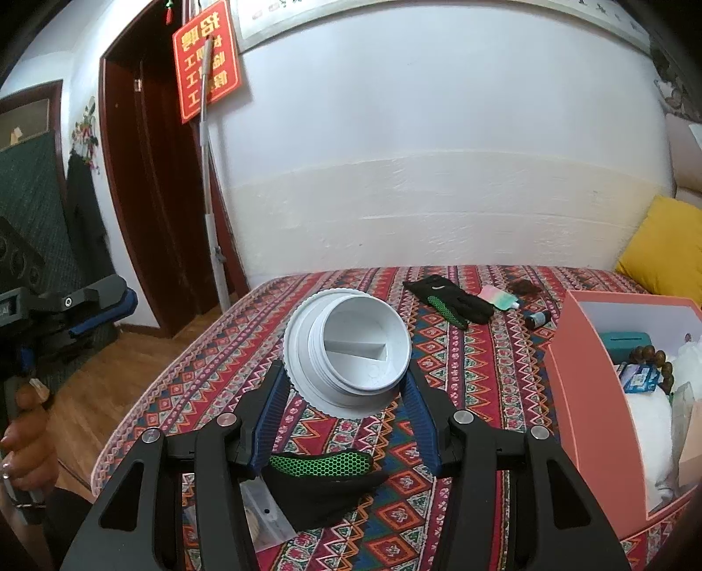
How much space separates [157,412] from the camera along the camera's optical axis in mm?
375

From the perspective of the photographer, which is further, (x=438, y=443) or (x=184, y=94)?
(x=184, y=94)

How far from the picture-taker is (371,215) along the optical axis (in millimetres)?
775

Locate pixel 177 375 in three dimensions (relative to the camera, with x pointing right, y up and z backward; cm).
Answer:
(-34.6, -16.2, -46.5)

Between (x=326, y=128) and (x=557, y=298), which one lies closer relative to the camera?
(x=557, y=298)

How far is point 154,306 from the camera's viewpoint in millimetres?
1462

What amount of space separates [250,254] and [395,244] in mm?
551

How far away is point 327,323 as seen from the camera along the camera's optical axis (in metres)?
0.103

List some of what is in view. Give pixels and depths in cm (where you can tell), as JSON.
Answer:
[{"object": "pink box", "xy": [588, 395]}, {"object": "woven cloth", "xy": [482, 364], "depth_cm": 36.9}, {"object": "white ribbed plastic lid", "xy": [348, 351], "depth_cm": 10.6}, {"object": "black glove", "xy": [325, 483], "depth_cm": 21.1}]

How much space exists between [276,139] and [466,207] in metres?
0.618

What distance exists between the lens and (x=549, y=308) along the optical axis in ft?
1.428

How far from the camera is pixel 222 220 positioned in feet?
3.011

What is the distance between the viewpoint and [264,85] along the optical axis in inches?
25.60

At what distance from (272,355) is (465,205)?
0.627m

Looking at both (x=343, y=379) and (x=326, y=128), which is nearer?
(x=343, y=379)

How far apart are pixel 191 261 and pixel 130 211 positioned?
1.778 ft

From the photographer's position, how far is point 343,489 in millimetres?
210

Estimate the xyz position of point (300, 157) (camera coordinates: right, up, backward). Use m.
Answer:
(-0.138, 0.436, -0.750)
